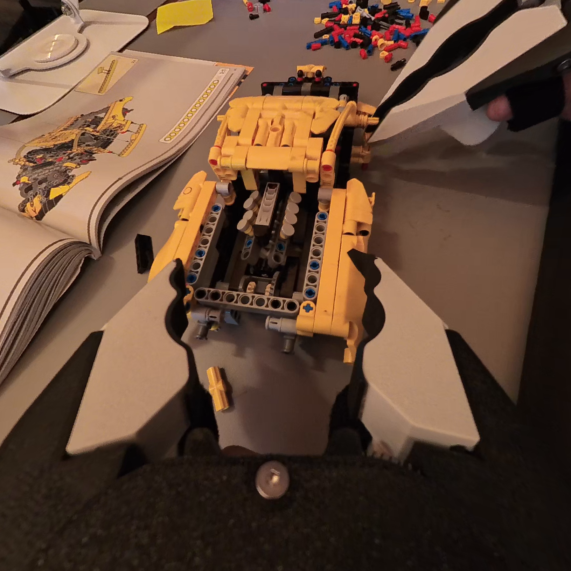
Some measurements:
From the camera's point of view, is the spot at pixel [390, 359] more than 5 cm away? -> Yes
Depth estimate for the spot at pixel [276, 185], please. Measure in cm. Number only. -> 17
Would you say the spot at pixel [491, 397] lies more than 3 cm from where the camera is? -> Yes
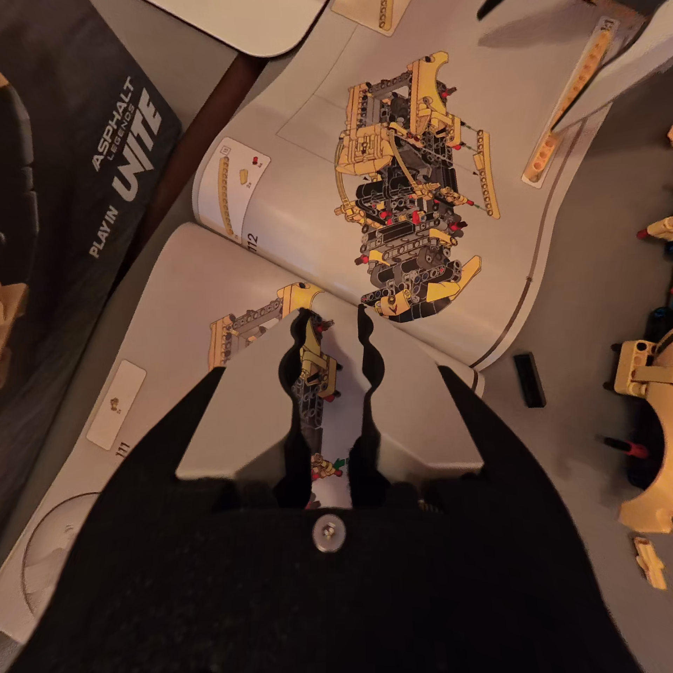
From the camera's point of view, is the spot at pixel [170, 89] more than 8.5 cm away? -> Yes
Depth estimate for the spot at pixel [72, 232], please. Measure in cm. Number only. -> 14
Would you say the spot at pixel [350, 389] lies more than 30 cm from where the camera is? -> No
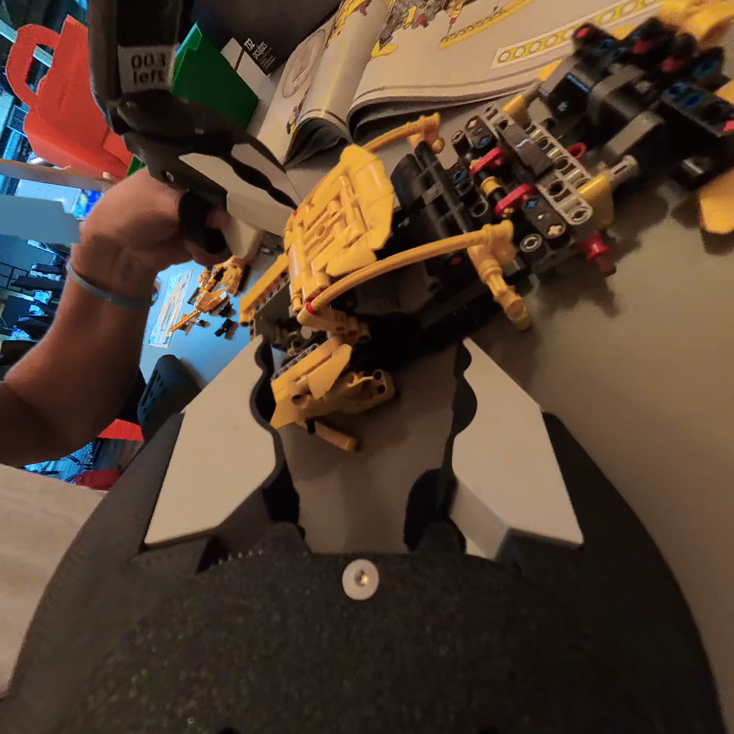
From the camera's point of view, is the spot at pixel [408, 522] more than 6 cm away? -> Yes
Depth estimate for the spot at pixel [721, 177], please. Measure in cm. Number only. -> 10
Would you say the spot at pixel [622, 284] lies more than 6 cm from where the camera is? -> Yes
